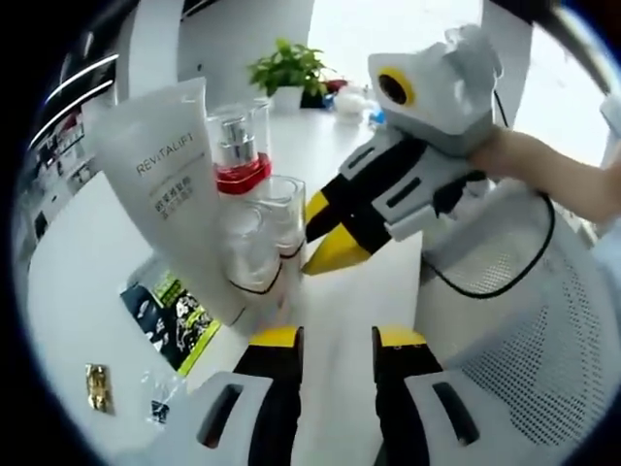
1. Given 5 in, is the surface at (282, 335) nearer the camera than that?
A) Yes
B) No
A
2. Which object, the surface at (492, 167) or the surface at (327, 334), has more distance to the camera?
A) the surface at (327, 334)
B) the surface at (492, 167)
A
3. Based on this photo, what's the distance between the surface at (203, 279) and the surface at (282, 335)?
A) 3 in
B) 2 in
B
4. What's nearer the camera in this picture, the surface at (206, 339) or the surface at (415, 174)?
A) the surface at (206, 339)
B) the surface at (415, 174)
B
